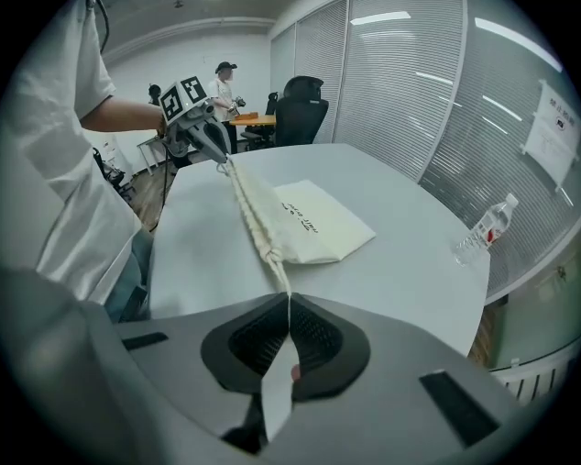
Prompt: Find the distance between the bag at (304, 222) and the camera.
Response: 29.0 centimetres

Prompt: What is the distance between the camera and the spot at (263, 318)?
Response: 7.7 centimetres

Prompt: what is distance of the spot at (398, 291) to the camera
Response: 20.0 centimetres

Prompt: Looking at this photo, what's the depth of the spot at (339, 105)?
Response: 114.1 centimetres

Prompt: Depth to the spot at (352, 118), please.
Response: 109.7 centimetres

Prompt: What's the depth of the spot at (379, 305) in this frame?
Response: 18.7 centimetres

